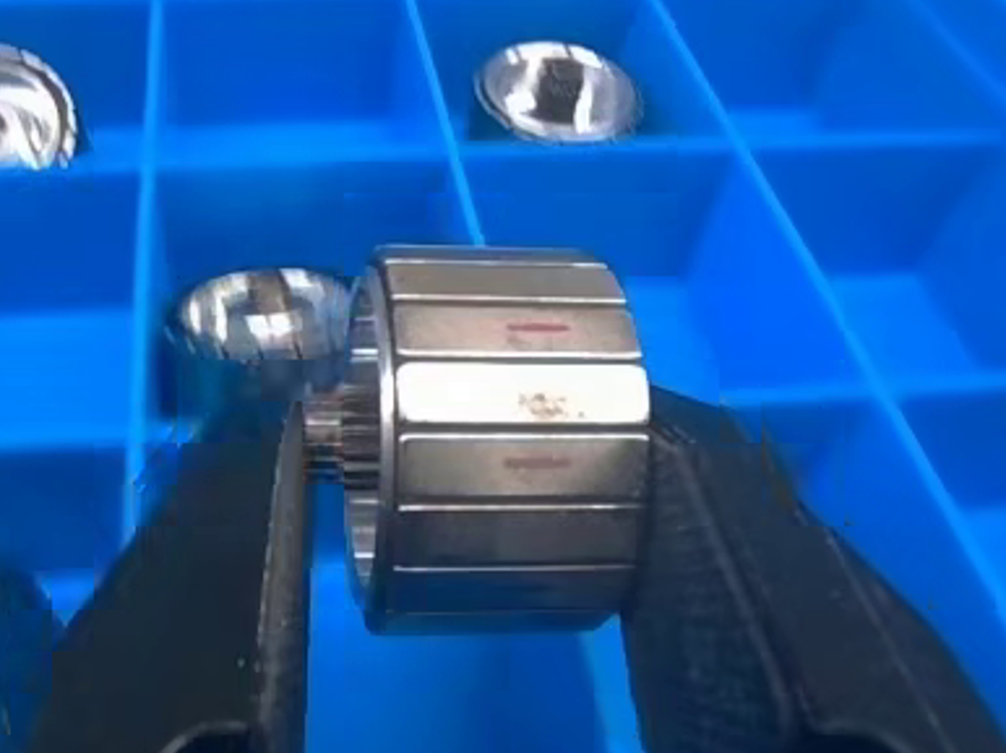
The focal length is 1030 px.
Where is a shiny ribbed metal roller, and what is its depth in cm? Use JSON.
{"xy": [480, 433], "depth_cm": 8.0}
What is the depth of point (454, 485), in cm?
8.0
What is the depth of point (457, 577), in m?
0.083
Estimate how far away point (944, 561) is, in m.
0.129
